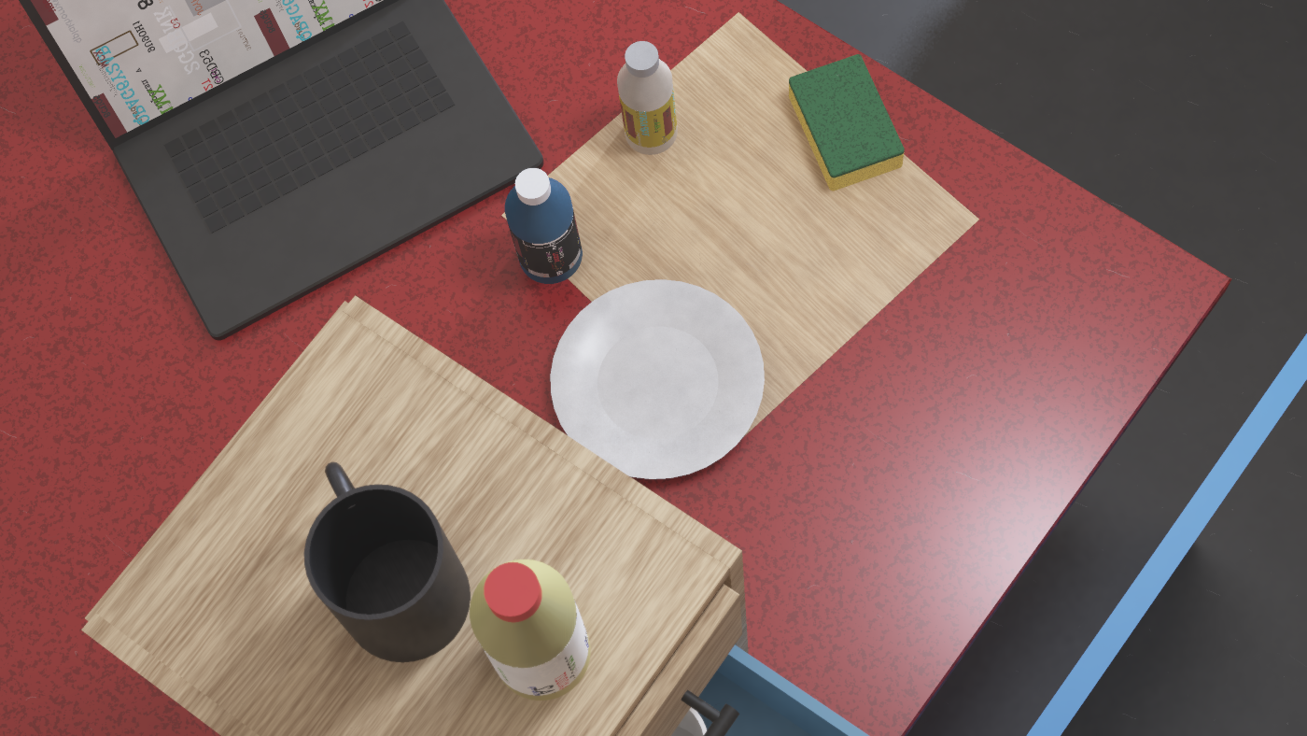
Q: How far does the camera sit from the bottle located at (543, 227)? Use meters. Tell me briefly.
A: Maybe 1.69m.
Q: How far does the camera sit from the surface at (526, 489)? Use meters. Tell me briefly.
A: Maybe 1.20m.
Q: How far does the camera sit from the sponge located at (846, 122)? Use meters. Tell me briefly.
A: Maybe 1.79m.
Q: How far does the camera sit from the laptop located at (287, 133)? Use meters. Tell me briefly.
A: Maybe 1.85m.
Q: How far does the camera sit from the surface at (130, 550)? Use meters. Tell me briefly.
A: Maybe 1.71m.
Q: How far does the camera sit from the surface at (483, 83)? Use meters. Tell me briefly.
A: Maybe 1.86m.
